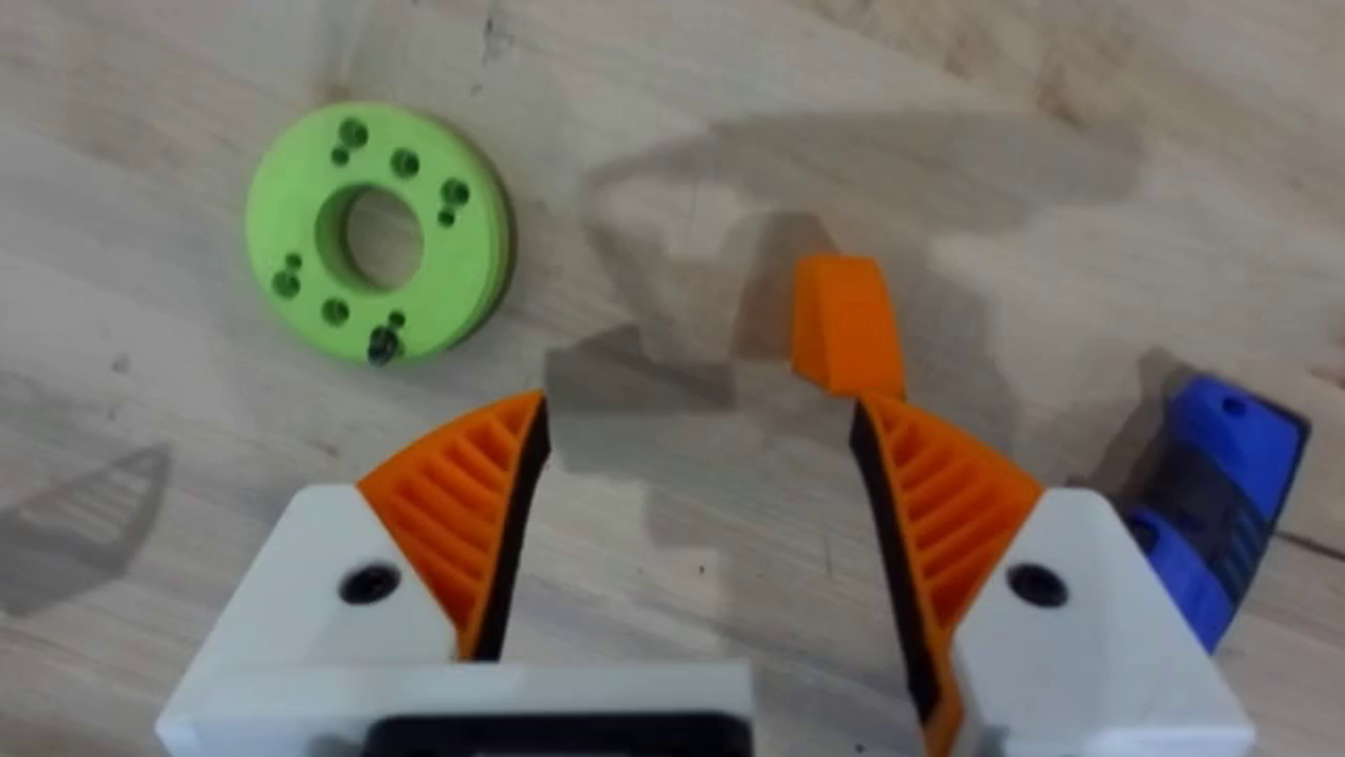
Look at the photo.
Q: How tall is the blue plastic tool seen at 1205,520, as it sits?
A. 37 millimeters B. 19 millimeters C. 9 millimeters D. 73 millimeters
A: A
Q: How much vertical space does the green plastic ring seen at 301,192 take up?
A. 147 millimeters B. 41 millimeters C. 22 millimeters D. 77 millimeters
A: C
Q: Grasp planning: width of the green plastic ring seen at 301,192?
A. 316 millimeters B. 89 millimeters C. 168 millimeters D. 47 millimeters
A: B
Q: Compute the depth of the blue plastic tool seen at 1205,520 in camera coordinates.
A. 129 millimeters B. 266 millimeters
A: B
